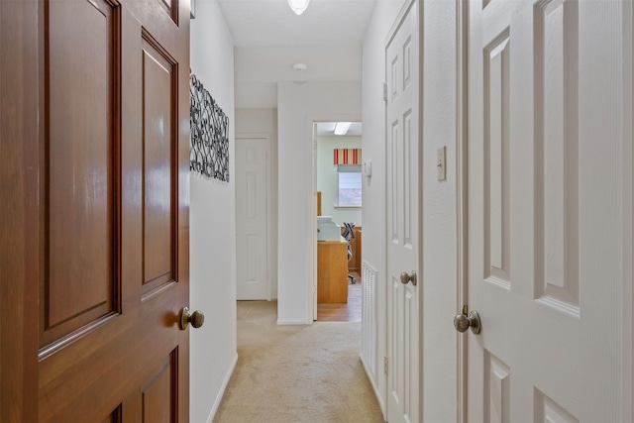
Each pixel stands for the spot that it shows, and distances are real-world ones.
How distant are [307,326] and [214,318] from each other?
182 cm

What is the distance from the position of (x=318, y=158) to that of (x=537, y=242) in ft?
21.6

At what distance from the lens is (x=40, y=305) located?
0.54 m

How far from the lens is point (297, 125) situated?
4.00 metres

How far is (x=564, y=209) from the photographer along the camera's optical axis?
702 mm

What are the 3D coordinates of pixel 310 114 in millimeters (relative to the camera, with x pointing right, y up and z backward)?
(-65, 981, -4000)

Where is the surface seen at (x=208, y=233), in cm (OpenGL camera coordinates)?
(-57, -11, -206)

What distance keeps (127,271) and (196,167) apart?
1127 millimetres

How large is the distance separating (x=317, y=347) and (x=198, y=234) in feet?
6.20

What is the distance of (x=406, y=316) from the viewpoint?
5.92ft

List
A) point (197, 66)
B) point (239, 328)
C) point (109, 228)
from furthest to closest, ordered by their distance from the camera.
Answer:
point (239, 328)
point (197, 66)
point (109, 228)

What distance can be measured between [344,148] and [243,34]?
455cm

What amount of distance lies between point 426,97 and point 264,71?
2.47m

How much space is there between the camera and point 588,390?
63 centimetres

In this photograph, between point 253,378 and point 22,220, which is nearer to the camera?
point 22,220

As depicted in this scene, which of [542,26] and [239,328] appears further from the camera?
[239,328]

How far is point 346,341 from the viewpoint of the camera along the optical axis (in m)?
3.49

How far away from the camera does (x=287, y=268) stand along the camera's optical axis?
406 cm

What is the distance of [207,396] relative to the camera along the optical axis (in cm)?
206

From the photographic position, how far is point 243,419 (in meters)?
2.20

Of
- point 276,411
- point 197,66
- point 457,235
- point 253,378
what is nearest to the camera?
point 457,235

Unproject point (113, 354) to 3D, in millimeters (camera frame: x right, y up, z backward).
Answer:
(-368, -258, -715)

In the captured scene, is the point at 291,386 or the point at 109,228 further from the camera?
the point at 291,386
